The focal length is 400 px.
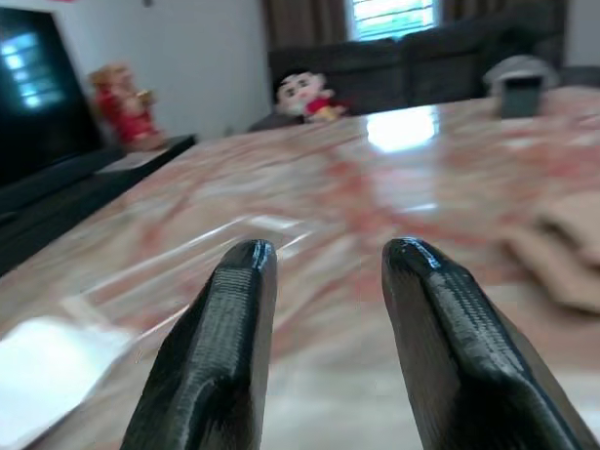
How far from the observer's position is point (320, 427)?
19.3cm

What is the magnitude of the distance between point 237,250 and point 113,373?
0.718 feet

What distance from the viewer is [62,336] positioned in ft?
0.891

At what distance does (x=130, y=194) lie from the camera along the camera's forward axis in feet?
2.155

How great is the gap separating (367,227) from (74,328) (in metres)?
0.257

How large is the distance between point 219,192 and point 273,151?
0.724 feet

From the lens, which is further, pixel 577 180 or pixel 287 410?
pixel 577 180

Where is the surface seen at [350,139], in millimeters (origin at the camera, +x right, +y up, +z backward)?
(94, 160, -733)

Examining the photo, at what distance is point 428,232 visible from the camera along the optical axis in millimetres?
350

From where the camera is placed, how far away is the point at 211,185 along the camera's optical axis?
608mm

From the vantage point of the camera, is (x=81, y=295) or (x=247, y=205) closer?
(x=81, y=295)

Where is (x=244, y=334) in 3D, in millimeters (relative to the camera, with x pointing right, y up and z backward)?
(-9, -17, -61)

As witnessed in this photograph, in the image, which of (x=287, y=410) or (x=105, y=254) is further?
(x=105, y=254)

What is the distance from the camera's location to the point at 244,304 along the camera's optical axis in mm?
66

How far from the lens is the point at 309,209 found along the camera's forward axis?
0.446 meters

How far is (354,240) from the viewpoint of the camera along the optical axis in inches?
14.20

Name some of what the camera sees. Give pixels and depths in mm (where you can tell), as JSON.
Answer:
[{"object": "white packet", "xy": [36, 364], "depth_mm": 244}, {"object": "wrapper", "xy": [230, 237]}]

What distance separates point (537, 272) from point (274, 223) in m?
0.247
